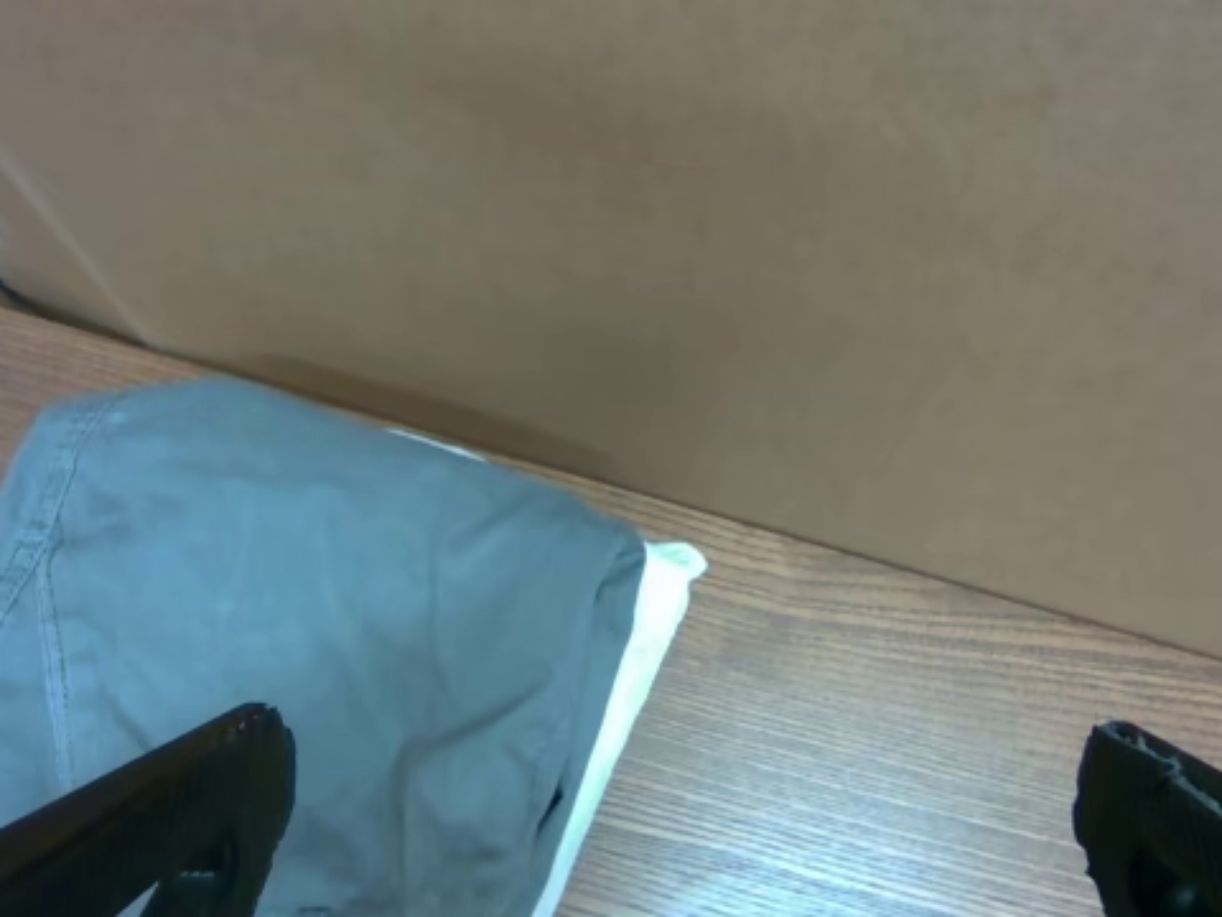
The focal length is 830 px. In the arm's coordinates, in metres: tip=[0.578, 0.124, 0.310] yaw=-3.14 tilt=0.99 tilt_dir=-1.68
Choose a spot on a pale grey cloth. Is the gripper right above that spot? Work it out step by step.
Pale grey cloth: at (232, 548)
Where the gripper would land: (571, 884)
Gap right in the picture ~ -0.140 m
Gap up in the picture ~ 0.107 m
Picture right, in the arm's axes = (cos(yaw), sin(yaw)) = (cos(-3.14), sin(-3.14)) = (-1.000, -0.002)
Picture up, in the arm's axes = (-sin(yaw), cos(yaw)) = (0.002, -1.000)
Move = gap right * picture right + gap up * picture up = -0.140 * (-1.000, -0.002) + 0.107 * (0.002, -1.000) = (0.140, -0.107) m
New position = tip + move = (0.578, 0.124) + (0.140, -0.107) = (0.718, 0.017) m
Distance to move = sqrt(0.140**2 + (-0.107)**2) = 0.176 m
Lined up (within 0.02 m)? 0.176 >= 0.02, so no
